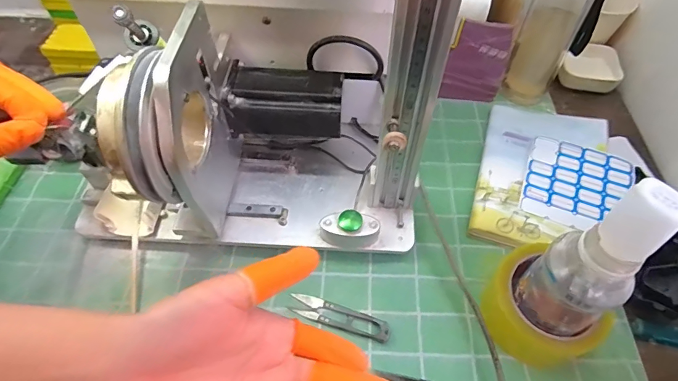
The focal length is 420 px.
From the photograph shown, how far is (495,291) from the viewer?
37.5 centimetres

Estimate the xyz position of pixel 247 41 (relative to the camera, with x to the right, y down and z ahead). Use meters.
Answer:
(-0.093, -0.151, 0.429)

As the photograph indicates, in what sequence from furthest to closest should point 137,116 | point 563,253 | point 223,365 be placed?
point 563,253 > point 137,116 > point 223,365

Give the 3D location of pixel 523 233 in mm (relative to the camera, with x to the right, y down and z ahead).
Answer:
(196, 46, 433)

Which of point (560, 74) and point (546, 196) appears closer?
point (546, 196)

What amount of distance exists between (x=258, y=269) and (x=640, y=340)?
1.261 ft

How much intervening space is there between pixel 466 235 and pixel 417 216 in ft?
0.186

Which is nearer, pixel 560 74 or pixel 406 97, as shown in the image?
pixel 406 97

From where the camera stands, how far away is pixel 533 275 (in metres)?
0.344

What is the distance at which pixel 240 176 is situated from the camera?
46.6cm

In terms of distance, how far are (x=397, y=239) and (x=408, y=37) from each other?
21.4 cm

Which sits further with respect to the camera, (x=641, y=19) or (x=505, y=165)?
(x=641, y=19)

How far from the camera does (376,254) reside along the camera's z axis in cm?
43.5

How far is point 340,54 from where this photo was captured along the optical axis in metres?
0.435

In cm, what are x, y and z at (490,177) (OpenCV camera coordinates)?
(17.6, -1.5, 47.7)

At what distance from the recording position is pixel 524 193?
1.520ft

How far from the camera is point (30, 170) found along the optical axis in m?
0.489

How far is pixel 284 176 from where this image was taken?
1.547ft

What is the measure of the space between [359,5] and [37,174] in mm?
410

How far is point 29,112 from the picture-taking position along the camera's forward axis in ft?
0.993

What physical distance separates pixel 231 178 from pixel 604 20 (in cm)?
56.1

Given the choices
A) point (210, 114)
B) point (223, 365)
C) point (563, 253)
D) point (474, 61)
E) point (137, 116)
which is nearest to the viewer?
point (223, 365)

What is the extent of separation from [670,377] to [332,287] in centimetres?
32.2
